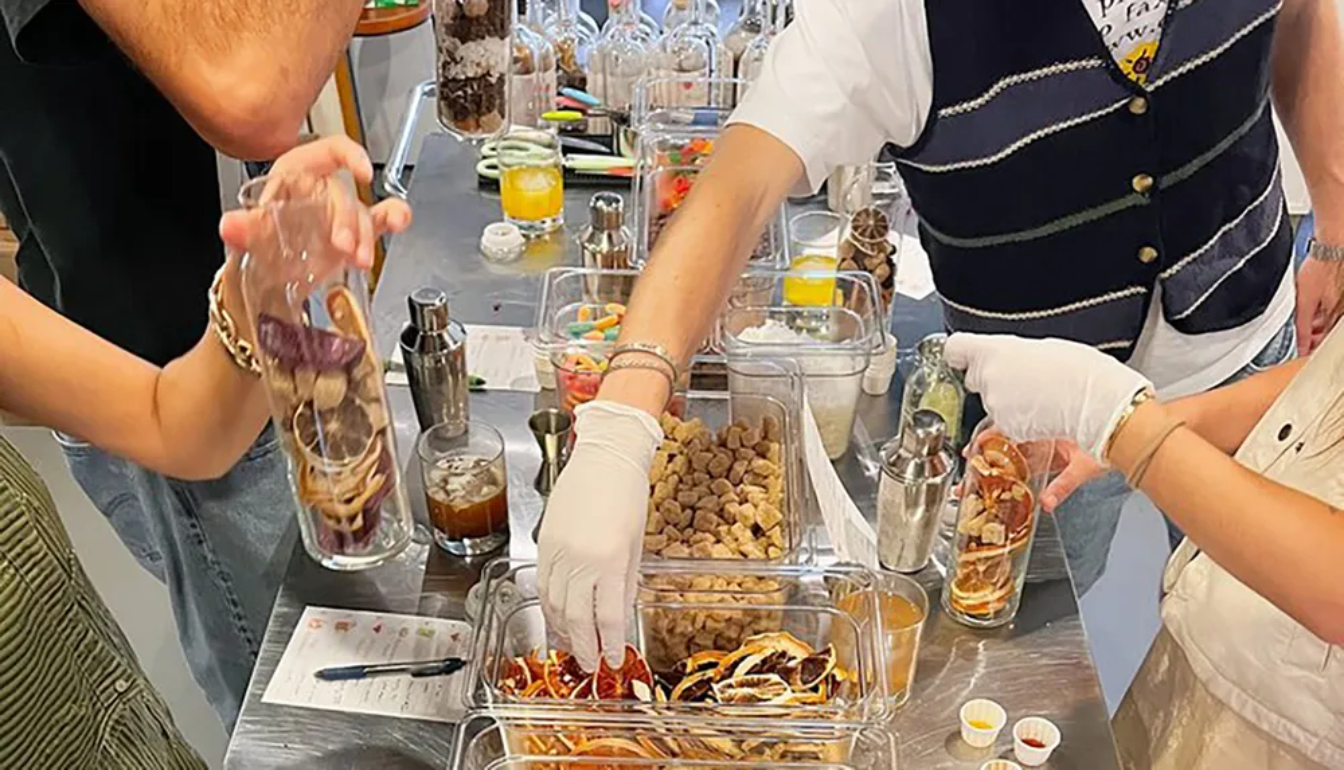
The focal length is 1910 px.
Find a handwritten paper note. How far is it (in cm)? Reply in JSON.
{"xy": [367, 648], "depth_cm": 163.5}
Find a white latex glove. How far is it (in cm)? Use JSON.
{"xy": [597, 530], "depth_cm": 148.0}
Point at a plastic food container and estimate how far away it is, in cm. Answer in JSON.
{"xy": [688, 632], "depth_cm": 153.3}
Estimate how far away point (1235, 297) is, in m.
1.859
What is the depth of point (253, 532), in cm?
198.5
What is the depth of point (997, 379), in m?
1.574
